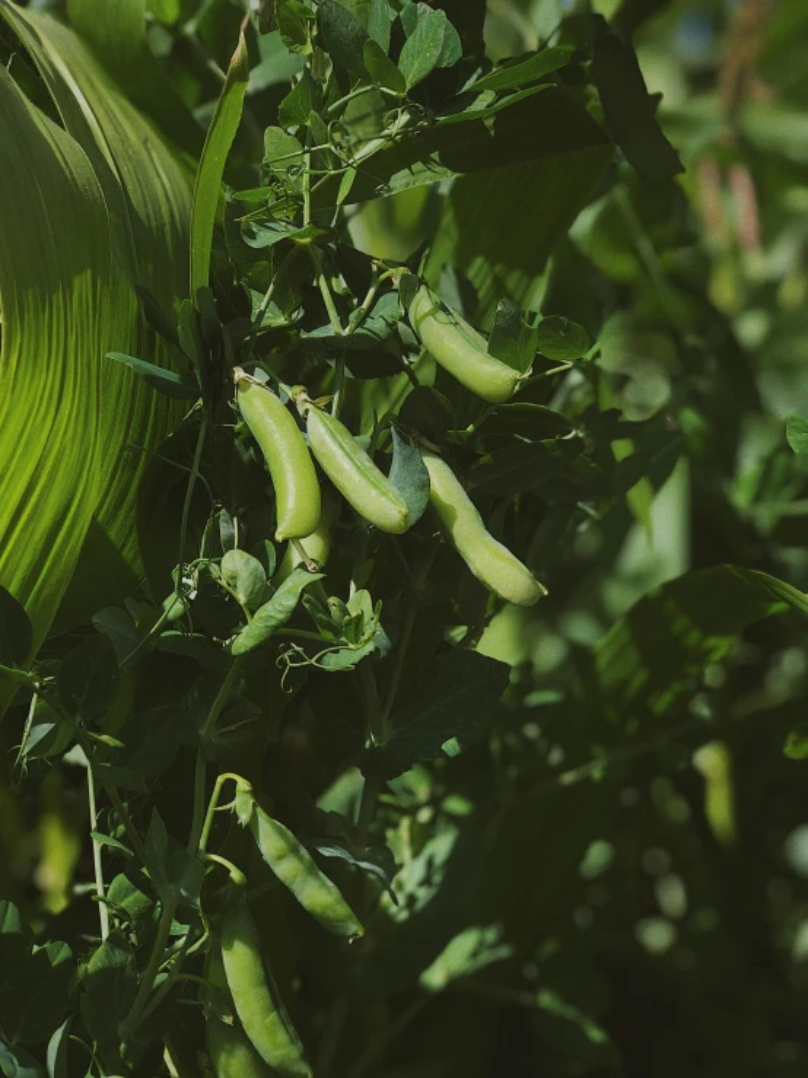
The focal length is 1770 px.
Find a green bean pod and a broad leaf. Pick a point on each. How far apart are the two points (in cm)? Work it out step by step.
Green bean pod: at (282, 457), depth ≈ 65.1 cm
Broad leaf: at (215, 168), depth ≈ 70.0 cm
Gap across the image ≈ 12.1 cm
Depth gap = 70.0 − 65.1 = 4.9 cm
Distance = √(gap across the image² + depth gap²) = √(12.1² + 4.9²) = 13.1 cm
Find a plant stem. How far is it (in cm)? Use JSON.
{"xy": [202, 759], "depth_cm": 69.5}
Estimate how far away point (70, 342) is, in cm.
72.4
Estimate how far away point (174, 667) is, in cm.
72.8
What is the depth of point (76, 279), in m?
0.726
